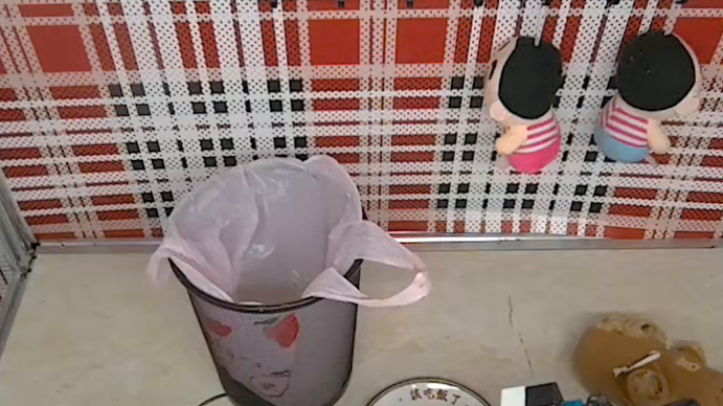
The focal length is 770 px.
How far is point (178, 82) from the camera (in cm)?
105.9
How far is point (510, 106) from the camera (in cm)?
96.7
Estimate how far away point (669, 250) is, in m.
1.251
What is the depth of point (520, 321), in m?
1.145
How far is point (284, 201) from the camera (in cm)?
96.6
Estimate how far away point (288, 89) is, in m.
1.074
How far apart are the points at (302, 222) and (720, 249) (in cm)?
71.5
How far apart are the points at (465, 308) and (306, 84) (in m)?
0.402
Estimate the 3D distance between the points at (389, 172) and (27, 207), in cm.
57.9
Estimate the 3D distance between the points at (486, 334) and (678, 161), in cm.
40.2
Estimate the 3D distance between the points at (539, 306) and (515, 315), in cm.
4.1
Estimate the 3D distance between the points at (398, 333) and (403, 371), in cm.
6.6
